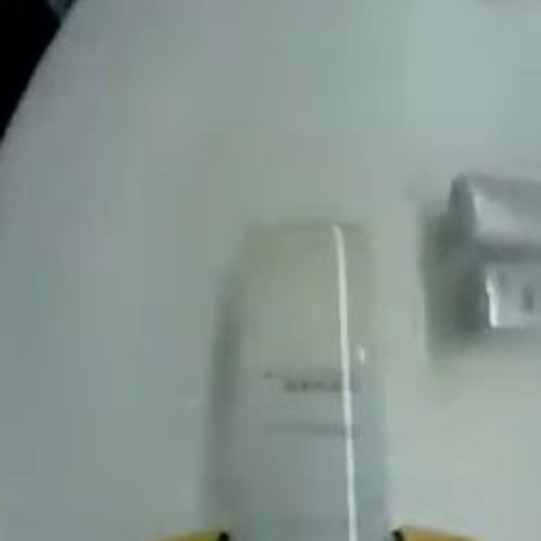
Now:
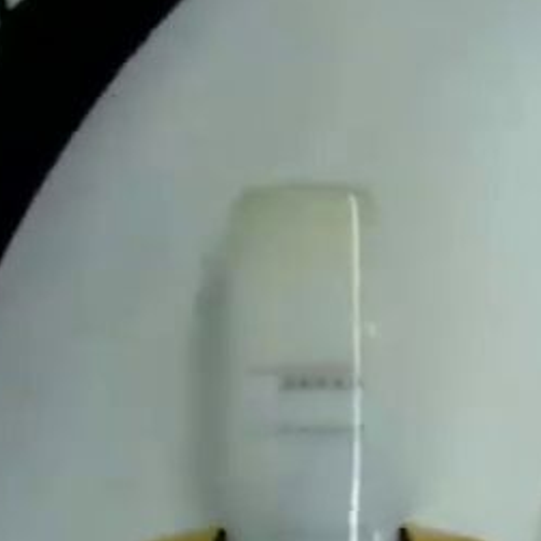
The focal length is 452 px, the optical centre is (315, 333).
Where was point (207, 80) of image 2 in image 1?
[85, 92]
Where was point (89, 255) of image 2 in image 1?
[23, 239]
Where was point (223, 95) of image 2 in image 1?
[98, 99]
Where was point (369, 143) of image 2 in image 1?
[210, 95]
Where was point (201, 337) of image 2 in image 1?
[111, 264]
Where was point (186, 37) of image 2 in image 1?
[64, 67]
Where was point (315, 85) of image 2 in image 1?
[165, 68]
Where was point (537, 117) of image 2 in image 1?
[349, 33]
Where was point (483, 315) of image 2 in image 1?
[322, 184]
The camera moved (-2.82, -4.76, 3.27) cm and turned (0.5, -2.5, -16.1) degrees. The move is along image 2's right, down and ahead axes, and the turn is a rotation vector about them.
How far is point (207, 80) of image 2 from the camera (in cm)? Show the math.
In image 1: (85, 92)
Lens distortion: too large to triangulate
Depth ≈ 16.4 cm
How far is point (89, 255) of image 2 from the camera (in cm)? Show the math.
In image 1: (23, 239)
Lens distortion: too large to triangulate
Depth ≈ 14.4 cm
